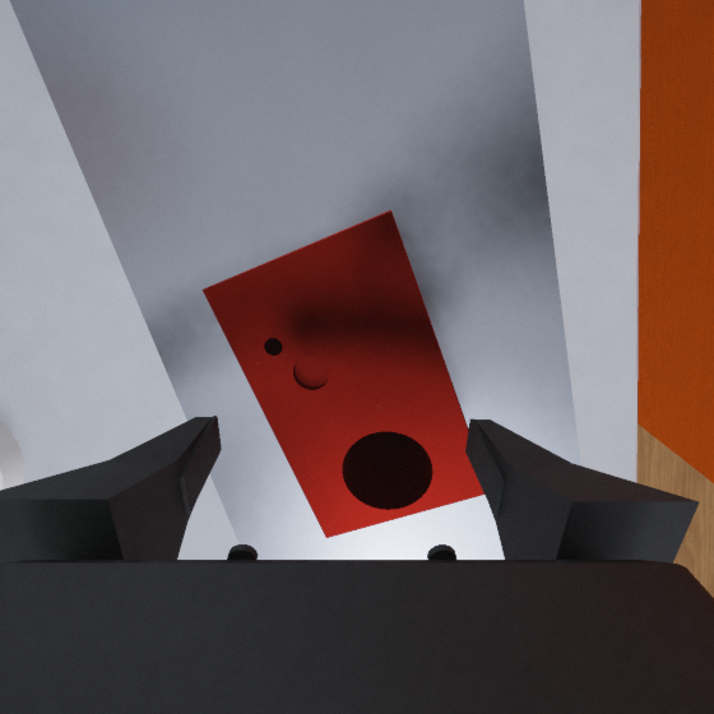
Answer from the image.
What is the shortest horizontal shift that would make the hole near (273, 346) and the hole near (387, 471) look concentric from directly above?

approx. 8.0 centimeters

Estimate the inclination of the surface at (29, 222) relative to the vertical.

approx. 90 deg

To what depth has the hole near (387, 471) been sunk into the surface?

approx. 6.0 centimeters

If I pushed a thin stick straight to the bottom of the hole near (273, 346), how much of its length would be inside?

approx. 1.6 centimeters

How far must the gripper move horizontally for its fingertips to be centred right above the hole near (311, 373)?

approx. 2.1 centimeters

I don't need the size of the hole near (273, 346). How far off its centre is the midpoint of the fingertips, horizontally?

approx. 3.9 centimeters

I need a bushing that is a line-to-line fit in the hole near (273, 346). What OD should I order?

approx. 0.8 centimeters

